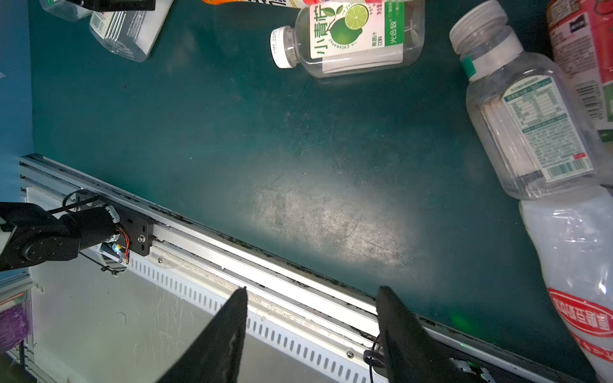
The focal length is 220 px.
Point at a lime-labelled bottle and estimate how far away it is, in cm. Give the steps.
Location: (345, 37)
Opposite edges: (270, 40), (423, 37)
Apparent span = sqrt((423 - 270)**2 + (40 - 37)**2) = 153 px
Real span ~ 15.6 cm
Depth = focal length * real span / apparent span = 220 * 15.6 / 153 = 22.4 cm
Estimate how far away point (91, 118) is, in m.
0.41
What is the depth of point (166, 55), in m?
0.34
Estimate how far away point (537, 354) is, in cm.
23.6
